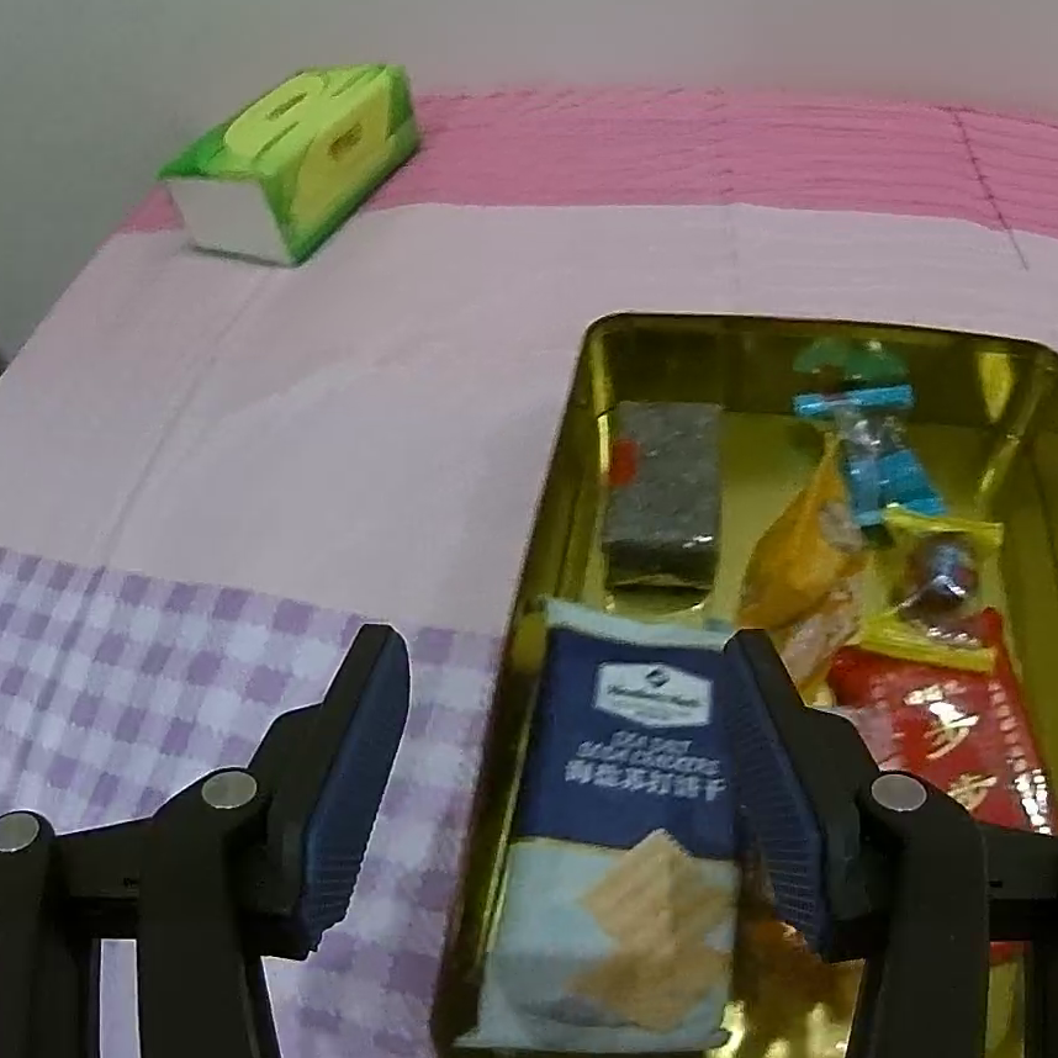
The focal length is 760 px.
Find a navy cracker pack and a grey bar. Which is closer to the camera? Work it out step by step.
Navy cracker pack: pixel (631, 820), depth: about 16.5 cm
Grey bar: pixel (662, 500), depth: about 23.7 cm
Comparison: 16.5 < 23.7
Closer: navy cracker pack
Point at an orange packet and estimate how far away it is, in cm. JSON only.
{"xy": [810, 586], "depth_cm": 18.9}
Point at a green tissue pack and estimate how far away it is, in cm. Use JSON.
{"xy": [299, 173], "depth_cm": 37.3}
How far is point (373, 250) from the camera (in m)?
0.393
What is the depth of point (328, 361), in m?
0.338
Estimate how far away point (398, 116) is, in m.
0.433
